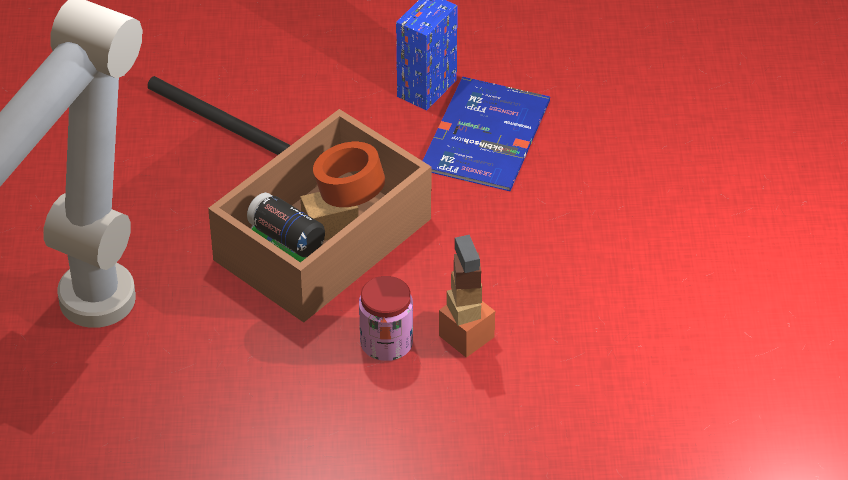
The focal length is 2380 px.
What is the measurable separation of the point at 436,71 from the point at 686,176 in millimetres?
456

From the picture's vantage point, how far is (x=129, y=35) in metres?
3.427

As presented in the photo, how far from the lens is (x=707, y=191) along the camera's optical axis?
391.0 cm

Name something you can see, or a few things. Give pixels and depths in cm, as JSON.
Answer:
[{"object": "hammer", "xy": [217, 115], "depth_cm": 400.1}, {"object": "jar", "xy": [286, 224], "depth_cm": 369.8}]

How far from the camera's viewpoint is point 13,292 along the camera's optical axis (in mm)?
3760

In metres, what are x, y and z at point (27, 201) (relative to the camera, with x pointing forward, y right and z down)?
(3.897, -0.649, -0.063)

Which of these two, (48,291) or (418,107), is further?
(418,107)

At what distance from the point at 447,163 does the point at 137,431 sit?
729mm

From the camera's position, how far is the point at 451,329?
3.654 metres

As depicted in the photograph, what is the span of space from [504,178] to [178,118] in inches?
22.42

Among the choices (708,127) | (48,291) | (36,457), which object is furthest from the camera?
(708,127)

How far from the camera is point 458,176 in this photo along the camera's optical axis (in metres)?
3.928

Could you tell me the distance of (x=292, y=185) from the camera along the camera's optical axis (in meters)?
3.855

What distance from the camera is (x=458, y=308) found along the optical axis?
3.611 meters

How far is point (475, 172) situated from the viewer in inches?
154.64

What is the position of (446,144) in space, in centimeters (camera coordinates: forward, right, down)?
(397.3, 3.8, -15.9)

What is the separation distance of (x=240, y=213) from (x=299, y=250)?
5.61 inches

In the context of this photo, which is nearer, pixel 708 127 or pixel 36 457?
pixel 36 457
